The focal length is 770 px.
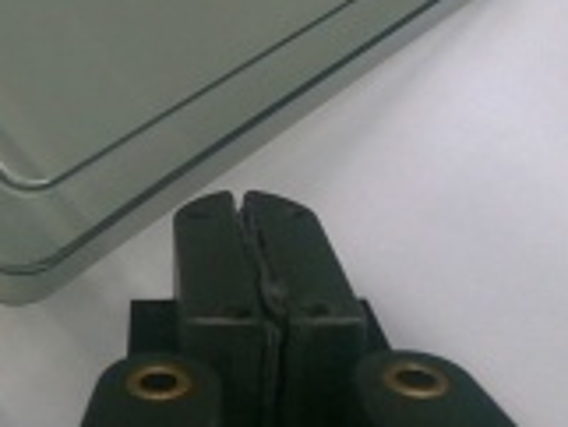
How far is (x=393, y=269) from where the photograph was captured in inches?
5.81

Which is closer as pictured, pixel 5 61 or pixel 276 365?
pixel 276 365

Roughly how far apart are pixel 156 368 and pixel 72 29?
9.9 cm

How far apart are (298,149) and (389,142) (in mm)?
19

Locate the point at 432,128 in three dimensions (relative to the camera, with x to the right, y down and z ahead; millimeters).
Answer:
(30, -17, 163)

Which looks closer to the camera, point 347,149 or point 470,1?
point 347,149

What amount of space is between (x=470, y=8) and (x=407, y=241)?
61 mm

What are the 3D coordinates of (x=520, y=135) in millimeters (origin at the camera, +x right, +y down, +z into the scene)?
(48, -16, 167)

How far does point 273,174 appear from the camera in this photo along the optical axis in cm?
15.1

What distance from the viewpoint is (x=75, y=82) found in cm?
14.6

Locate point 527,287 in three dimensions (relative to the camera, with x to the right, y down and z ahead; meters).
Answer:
(0.045, 0.014, 0.153)

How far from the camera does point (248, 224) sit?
0.333ft

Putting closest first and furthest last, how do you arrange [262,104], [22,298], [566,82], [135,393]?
[135,393], [22,298], [262,104], [566,82]

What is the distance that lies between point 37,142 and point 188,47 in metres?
0.039

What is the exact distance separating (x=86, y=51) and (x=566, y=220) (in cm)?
10.1

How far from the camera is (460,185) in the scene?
159 mm

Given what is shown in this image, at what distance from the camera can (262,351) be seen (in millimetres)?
80

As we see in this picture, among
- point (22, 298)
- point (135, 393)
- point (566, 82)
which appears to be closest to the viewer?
point (135, 393)

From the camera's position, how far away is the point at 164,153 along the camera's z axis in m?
0.145

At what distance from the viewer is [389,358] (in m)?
0.077

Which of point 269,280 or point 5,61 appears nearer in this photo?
point 269,280

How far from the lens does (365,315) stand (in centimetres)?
8.6

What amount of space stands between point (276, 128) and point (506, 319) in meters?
0.056
